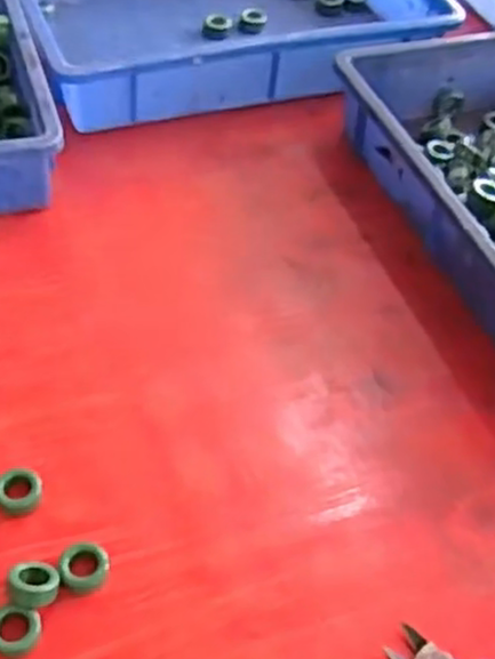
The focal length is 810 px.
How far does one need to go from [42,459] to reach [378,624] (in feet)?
0.824

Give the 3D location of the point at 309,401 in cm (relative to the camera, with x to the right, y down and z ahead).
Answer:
(4.6, 5.4, 60.9)

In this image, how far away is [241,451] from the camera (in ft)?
1.883

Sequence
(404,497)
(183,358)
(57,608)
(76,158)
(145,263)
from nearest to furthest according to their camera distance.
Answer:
1. (57,608)
2. (404,497)
3. (183,358)
4. (145,263)
5. (76,158)

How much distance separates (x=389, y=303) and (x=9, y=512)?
1.131 feet

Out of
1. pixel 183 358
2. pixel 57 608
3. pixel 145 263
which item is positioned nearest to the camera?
pixel 57 608

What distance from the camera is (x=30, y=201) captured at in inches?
28.46

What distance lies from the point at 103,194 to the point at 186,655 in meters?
0.436

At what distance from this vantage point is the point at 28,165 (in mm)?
693

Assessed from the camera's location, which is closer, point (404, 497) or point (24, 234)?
point (404, 497)

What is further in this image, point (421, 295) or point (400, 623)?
point (421, 295)

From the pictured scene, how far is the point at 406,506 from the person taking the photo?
0.559 metres

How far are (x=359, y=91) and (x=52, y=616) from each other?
53.6 centimetres

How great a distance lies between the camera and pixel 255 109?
86.0cm

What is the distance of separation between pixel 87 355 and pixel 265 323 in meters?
0.144

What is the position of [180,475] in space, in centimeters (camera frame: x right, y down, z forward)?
(-4.7, 10.1, 55.8)

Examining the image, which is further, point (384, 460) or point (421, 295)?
point (421, 295)

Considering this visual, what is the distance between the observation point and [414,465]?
0.581m

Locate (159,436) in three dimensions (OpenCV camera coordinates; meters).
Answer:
(-0.063, 0.077, 0.580)

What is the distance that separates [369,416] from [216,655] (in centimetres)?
21.4

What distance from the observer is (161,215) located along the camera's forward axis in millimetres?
741

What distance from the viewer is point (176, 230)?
72.8cm

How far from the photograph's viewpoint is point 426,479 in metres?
0.574
